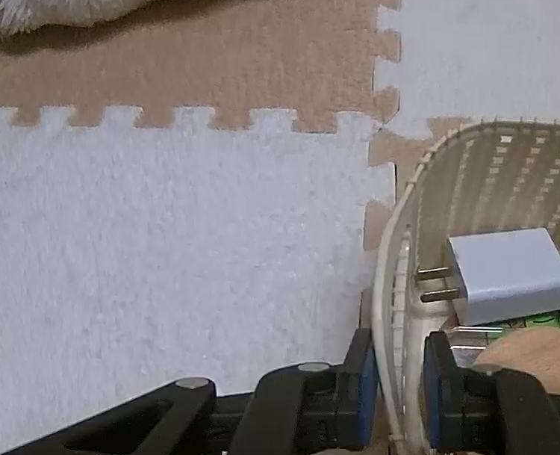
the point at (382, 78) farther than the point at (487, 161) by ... 0.113 m
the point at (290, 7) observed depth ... 0.338 m
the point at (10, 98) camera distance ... 0.332 m
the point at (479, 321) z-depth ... 0.214 m
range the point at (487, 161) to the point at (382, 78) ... 0.129 m
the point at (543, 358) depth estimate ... 0.184 m
